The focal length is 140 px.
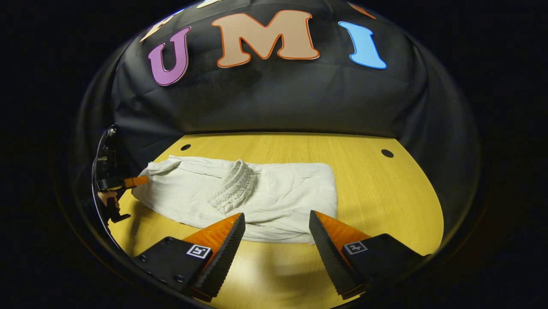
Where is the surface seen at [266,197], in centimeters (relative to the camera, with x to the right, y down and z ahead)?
(-1.8, 9.7, 29.0)

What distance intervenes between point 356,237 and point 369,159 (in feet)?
1.349

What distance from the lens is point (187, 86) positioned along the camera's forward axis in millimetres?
402

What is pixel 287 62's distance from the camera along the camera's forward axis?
354mm

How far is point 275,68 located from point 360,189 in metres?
0.497

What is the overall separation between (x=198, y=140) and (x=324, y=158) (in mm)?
591

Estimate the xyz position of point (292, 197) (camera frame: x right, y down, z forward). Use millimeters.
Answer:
(37, 93, 277)

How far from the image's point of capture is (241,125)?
583mm

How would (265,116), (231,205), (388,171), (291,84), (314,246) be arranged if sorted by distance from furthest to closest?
(265,116) > (291,84) > (388,171) > (231,205) > (314,246)

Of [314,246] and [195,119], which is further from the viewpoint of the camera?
[195,119]

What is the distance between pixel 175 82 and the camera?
369 millimetres

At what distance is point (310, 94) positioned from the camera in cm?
42.6

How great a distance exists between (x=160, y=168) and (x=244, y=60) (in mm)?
561

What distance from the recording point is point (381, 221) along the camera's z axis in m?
0.205

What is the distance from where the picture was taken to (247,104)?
498 millimetres

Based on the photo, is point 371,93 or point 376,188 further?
point 371,93

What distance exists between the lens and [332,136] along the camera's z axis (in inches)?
21.27

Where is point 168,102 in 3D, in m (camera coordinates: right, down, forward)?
(-0.471, -0.282, 0.426)

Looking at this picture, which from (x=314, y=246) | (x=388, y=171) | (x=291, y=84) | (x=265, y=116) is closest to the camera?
(x=314, y=246)

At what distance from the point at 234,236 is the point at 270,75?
1.651 feet

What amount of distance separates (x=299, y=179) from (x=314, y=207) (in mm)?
91

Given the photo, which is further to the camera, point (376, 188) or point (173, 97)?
point (173, 97)

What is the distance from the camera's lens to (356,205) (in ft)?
0.852
